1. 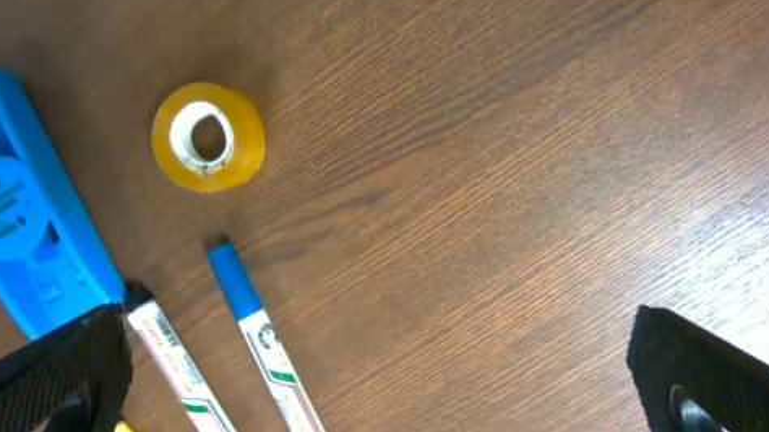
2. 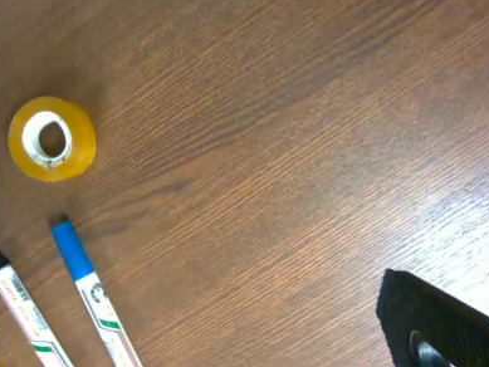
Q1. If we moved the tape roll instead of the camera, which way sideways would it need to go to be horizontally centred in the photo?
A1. right

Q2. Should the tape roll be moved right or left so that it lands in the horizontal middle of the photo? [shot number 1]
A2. right

